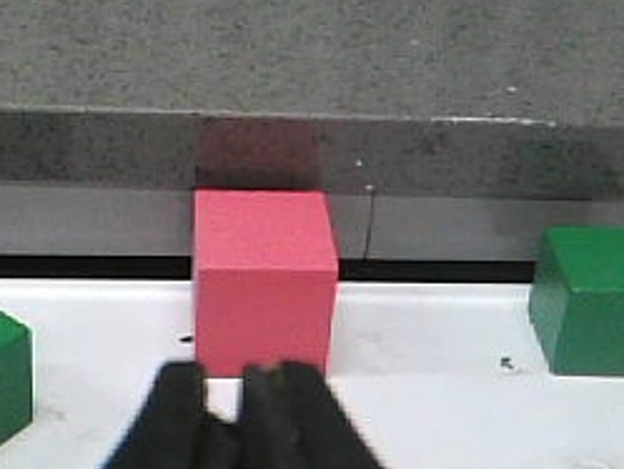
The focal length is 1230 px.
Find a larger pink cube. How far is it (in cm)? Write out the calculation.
Location: (264, 244)
Opposite edges: (194, 283), (337, 283)
Size in pixels = 337 - 194 = 143 px
True size ≈ 5.9 cm
Depth = focal length × true size / size in pixels = 1230 × 5.9 / 143 = 50.7 cm
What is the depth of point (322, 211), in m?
0.55
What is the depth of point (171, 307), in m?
0.58
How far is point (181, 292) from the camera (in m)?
0.59
